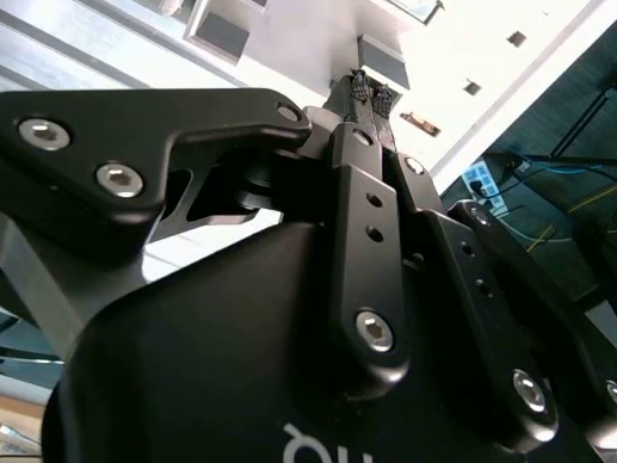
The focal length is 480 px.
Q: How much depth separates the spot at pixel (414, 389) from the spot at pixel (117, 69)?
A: Around 242mm deeper.
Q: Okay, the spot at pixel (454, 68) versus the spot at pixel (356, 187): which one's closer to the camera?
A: It looks like the spot at pixel (356, 187) is nearer.
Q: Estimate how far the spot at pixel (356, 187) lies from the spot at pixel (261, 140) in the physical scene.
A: I'd say 26mm.
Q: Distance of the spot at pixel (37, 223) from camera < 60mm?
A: Nope.
